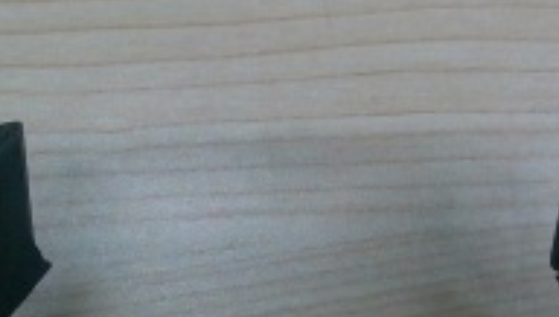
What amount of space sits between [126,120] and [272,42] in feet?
0.117

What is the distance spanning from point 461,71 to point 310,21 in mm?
34

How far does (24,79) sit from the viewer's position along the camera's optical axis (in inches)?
5.02

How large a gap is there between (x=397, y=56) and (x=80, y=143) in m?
0.068

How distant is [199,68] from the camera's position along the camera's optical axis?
0.132 m

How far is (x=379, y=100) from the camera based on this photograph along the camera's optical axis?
13.1 centimetres

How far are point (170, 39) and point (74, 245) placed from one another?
4.9cm

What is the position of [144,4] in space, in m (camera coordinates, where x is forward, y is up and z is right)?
(0.139, 0.035, -0.030)

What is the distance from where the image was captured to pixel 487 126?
13.0 centimetres

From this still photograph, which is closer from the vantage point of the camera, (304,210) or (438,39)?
(304,210)

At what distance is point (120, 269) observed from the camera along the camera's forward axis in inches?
4.33

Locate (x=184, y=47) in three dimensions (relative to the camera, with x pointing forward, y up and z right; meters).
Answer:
(0.134, 0.024, -0.020)

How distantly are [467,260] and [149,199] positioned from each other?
58 millimetres

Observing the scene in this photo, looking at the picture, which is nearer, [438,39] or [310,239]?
[310,239]

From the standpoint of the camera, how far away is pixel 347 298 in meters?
0.111

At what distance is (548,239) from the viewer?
119 mm

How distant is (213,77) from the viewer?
131 mm

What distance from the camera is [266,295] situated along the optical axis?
0.110 m

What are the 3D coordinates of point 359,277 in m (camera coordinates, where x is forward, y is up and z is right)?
(0.113, -0.021, 0.014)
